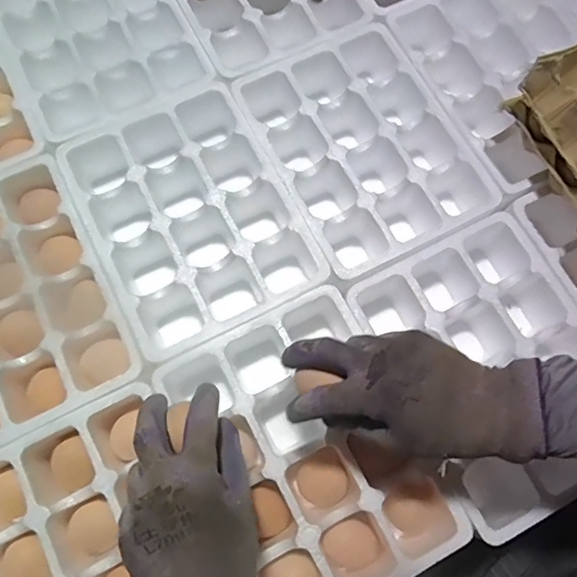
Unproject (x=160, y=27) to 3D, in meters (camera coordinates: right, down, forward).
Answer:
(-0.139, -0.285, 0.540)

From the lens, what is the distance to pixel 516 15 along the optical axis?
549 millimetres

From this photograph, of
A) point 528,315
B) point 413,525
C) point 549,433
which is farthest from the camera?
point 528,315

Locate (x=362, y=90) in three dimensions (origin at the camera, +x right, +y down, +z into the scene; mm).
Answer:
(76, -206, 514)

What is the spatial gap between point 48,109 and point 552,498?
591 mm

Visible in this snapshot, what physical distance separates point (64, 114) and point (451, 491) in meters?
0.515

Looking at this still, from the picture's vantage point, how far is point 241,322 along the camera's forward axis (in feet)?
1.457

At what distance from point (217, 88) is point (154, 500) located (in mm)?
398

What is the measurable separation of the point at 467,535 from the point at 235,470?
0.662ft

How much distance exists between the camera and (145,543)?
290 millimetres

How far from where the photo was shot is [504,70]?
528mm

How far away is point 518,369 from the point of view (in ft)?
1.045

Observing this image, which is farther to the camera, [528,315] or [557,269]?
[528,315]

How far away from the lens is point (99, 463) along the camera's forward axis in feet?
1.340

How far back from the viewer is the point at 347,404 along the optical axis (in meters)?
0.319

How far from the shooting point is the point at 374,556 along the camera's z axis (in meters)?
0.428

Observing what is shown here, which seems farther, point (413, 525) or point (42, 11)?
point (42, 11)

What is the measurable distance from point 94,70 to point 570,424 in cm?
53.3

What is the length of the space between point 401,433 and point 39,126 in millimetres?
445

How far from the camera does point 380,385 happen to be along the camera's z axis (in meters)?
0.311

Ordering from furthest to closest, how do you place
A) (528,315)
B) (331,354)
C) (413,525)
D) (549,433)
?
1. (528,315)
2. (413,525)
3. (331,354)
4. (549,433)

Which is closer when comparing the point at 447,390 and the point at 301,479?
the point at 447,390

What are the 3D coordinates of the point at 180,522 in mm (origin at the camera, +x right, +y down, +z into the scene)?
(-63, 136, 288)
